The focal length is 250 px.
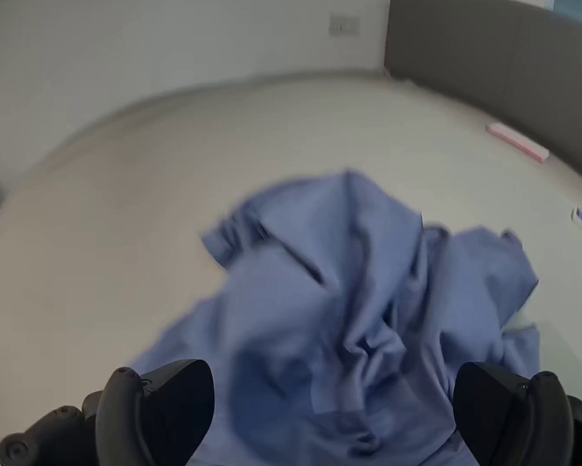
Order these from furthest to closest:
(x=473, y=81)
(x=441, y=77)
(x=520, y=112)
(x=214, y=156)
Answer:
(x=441, y=77), (x=473, y=81), (x=520, y=112), (x=214, y=156)

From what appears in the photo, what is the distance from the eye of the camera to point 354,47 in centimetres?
105.9

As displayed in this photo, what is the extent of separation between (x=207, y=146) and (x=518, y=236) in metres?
0.547

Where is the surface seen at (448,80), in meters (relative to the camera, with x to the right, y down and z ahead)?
(0.643, -0.681, 0.803)

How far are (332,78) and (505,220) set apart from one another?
89.0cm

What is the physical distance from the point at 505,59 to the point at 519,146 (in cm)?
40.4

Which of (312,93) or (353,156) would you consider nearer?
(353,156)

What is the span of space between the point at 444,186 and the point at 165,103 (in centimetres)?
97.3

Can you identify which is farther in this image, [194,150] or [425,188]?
[194,150]

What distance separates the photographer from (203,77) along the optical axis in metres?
0.950

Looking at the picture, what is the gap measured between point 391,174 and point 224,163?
269 mm

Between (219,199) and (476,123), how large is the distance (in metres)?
0.753

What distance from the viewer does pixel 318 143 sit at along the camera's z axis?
1.422 ft

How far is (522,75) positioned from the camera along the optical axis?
48.2 centimetres

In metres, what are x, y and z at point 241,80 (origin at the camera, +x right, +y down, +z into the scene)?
(-0.233, -0.654, 0.947)

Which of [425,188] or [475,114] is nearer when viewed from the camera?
[425,188]

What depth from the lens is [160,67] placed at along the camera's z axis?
840mm

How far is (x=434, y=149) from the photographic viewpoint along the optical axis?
1.359ft

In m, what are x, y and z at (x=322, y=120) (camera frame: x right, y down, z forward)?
(0.062, -0.254, 0.523)

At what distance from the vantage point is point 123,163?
47.7cm

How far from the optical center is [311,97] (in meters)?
0.669

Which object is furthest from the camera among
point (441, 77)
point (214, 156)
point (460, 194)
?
point (441, 77)

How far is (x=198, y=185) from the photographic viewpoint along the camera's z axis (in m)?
0.363
